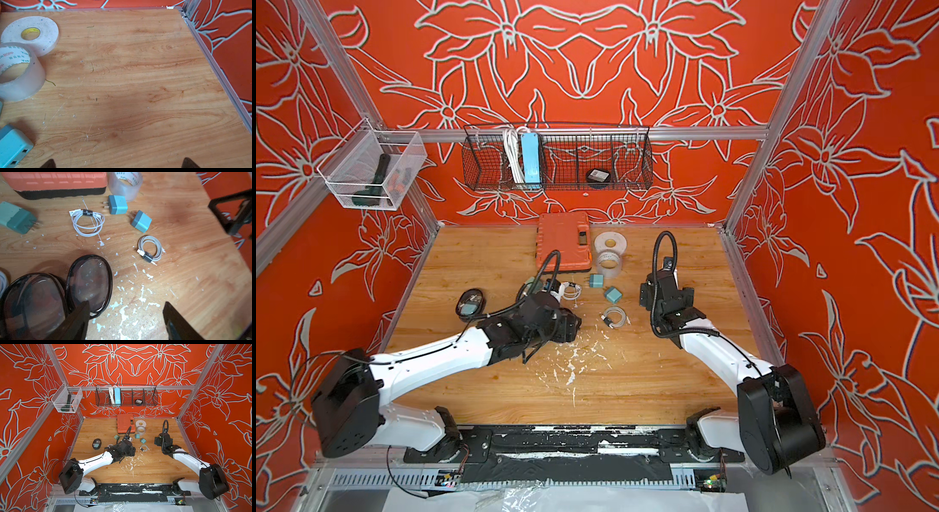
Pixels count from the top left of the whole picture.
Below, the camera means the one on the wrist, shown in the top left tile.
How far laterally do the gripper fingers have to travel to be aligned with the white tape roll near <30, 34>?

left by 21.9 centimetres

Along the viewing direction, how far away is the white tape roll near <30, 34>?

about 31.3 centimetres

